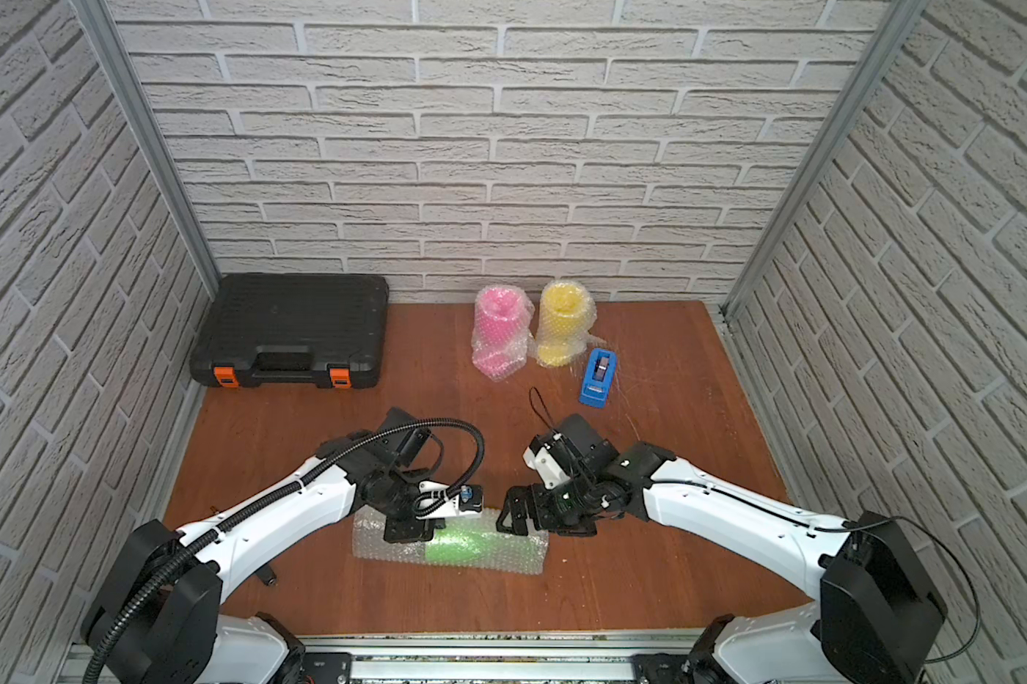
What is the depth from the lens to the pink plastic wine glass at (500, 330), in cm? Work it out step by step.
Actual span ≈ 17.7 cm
Edges: (495, 373), (504, 287)
Span in the image = √((504 − 495)² + (373 − 287)²) = 86 px
Focal length ≈ 530 px
Distance = focal length × actual span / span in the image = 530 × 17.7 / 86 = 109.1 cm
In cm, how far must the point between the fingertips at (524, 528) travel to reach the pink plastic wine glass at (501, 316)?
37.6
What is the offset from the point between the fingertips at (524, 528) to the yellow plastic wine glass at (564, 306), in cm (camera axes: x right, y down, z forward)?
11.2, -36.7, 23.4
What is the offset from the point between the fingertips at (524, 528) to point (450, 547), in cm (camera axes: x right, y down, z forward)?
-11.3, 2.5, -0.9
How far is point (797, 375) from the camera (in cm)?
104.0
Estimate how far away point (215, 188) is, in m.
1.038
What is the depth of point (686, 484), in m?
0.560
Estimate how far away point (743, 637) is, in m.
0.615
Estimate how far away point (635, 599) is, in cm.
83.7
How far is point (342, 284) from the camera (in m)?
1.182
